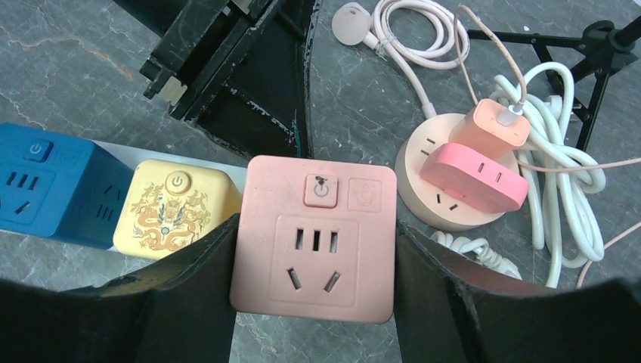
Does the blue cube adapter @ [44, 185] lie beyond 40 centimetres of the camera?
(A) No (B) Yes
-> A
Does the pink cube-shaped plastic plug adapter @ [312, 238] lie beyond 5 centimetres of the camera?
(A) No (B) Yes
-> B
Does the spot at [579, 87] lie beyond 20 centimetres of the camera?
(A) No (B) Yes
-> B
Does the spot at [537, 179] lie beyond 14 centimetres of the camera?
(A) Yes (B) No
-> A
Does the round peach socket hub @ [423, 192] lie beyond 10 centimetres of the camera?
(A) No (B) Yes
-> B
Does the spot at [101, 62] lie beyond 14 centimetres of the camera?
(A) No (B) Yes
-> B
